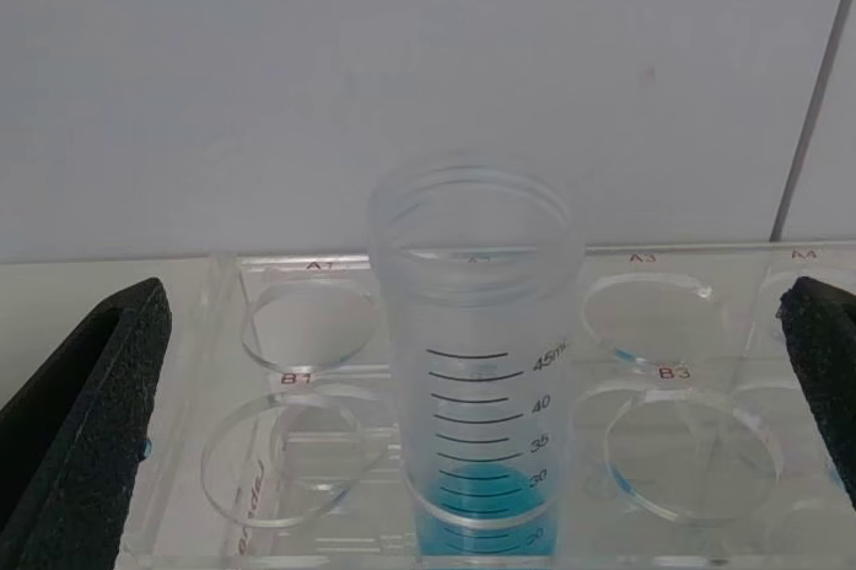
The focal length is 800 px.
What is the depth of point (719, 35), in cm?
24.5
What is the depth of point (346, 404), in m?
0.24
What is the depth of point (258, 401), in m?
0.25
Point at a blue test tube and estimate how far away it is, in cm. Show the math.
Pixel: (479, 407)
Opposite edges: (398, 411), (569, 385)
Size in pixels = sqrt((569 - 398)**2 + (411 - 385)**2) = 173 px
Actual size ~ 2.7 cm
Depth = focal length * actual size / size in pixels = 800 * 2.7 / 173 = 12.5 cm
